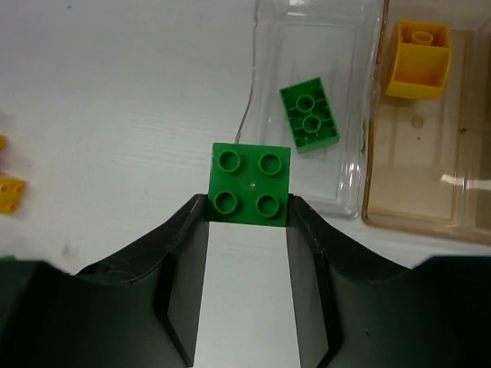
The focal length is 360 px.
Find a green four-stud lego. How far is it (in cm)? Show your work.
Pixel: (250, 184)
Edge pixels: (246, 224), (251, 144)
Apparent size = √((251 - 246)² + (224 - 144)²) = 80 px
Physical size ≈ 3.1 cm
Depth = focal length · physical size / apparent size = 360 · 3.1 / 80 = 13.9 cm
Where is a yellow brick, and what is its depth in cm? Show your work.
Pixel: (419, 60)
Edge pixels: (395, 55), (450, 66)
Apparent size = √((450 - 395)² + (66 - 55)²) = 56 px
Physical size ≈ 3.3 cm
Depth = focal length · physical size / apparent size = 360 · 3.3 / 56 = 21.2 cm
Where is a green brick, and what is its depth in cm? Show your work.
Pixel: (309, 114)
Edge pixels: (300, 83), (319, 147)
Apparent size = √((319 - 300)² + (147 - 83)²) = 67 px
Physical size ≈ 4.9 cm
Depth = focal length · physical size / apparent size = 360 · 4.9 / 67 = 26.3 cm
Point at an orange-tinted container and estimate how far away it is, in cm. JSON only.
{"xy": [430, 173], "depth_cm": 25.6}
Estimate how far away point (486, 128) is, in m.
0.239
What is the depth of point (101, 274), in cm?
6.8
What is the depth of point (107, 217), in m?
0.298
